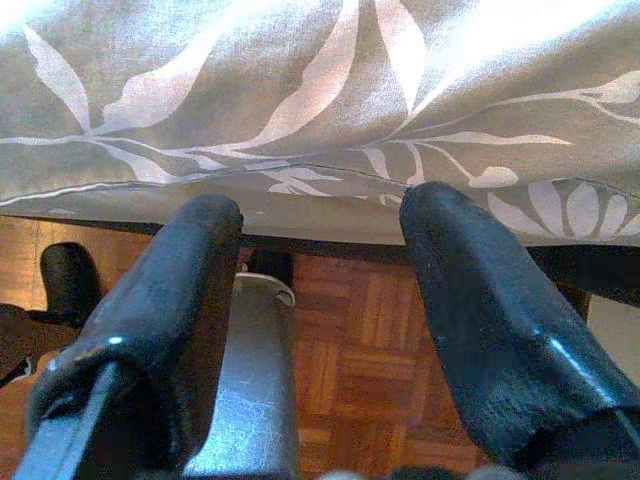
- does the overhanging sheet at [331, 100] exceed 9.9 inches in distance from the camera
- No
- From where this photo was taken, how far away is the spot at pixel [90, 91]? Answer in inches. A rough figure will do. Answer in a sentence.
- That's 5 inches.
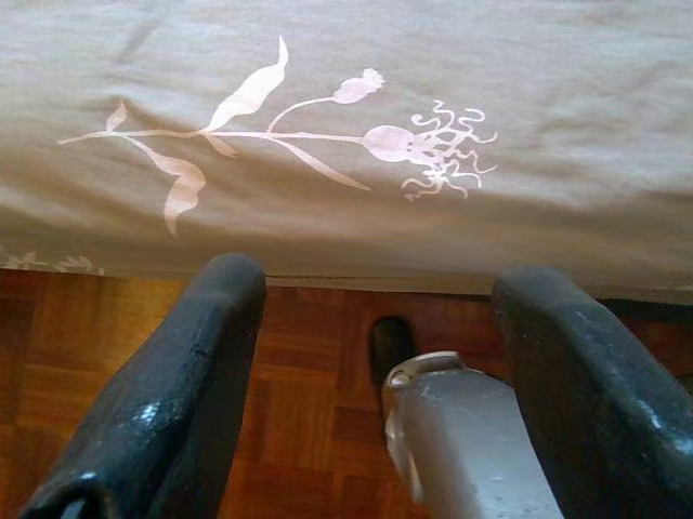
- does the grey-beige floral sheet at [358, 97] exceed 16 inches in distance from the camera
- No
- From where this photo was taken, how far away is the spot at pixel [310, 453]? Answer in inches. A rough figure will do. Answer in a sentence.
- That's 27 inches.
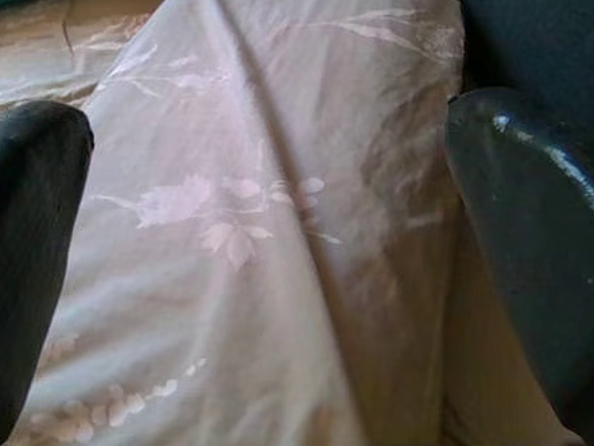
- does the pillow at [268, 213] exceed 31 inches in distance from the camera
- No
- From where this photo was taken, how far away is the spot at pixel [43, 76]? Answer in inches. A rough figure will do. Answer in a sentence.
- That's 29 inches.
